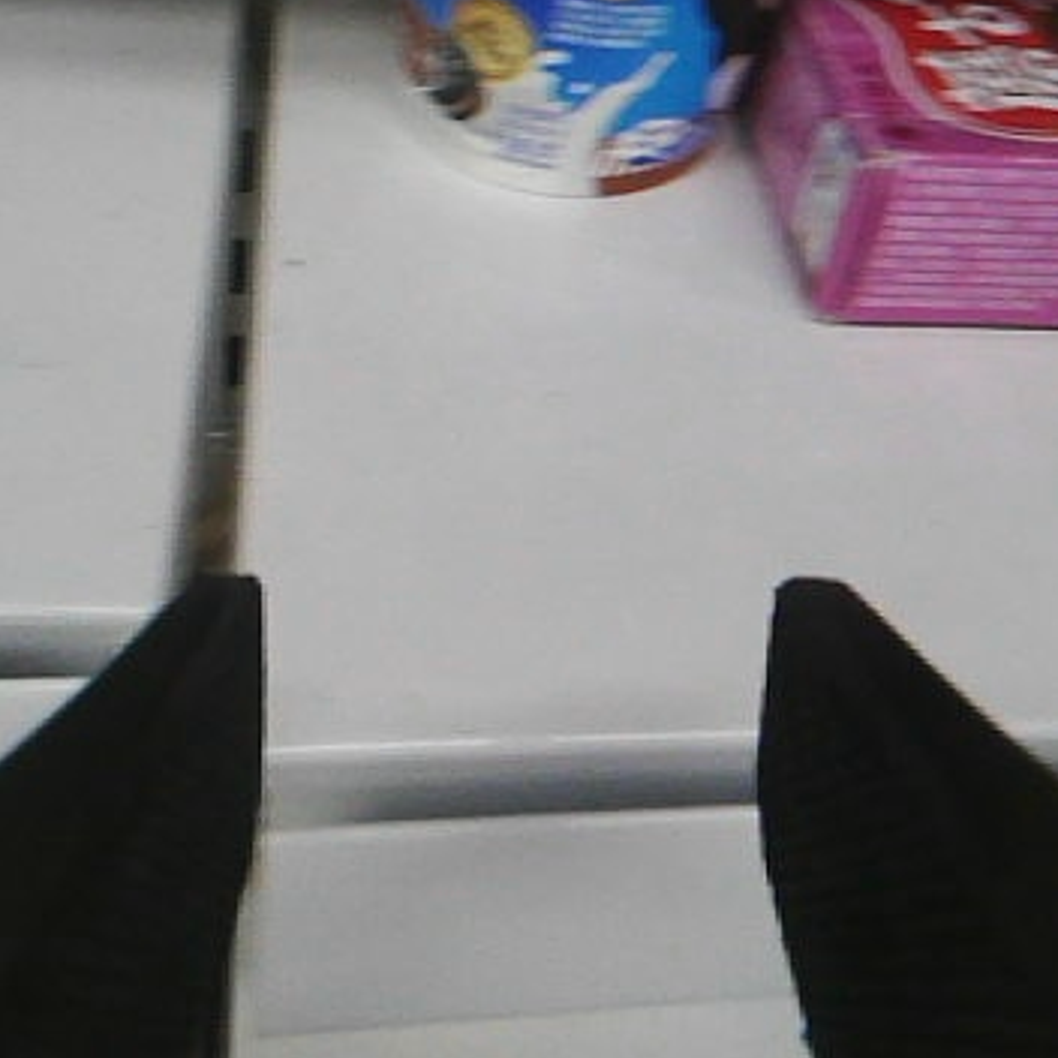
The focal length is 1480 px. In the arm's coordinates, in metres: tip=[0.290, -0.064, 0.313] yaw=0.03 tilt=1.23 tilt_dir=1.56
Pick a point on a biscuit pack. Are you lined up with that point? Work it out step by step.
Biscuit pack: pixel (1014, 127)
Where the gripper would land if it went straight down: (446, 998)
Offset right in the image: about 0.087 m
Offset up in the image: about 0.136 m
Image right, in the arm's axes = (cos(yaw), sin(yaw)) = (cos(0.03), sin(0.03)) = (1.000, 0.030)
Image up, in the arm's axes = (-sin(yaw), cos(yaw)) = (-0.030, 1.000)
Move = offset right * image right + offset up * image up = 0.087 * (1.000, 0.030) + 0.136 * (-0.030, 1.000) = (0.083, 0.139) m
Target = tip + move = (0.290, -0.064) + (0.083, 0.139) = (0.373, 0.075) m
Distance to move = sqrt(0.083^2 + 0.139^2) = 0.162 m
Lined up (within 0.02 m)? 0.162 >= 0.02, so no
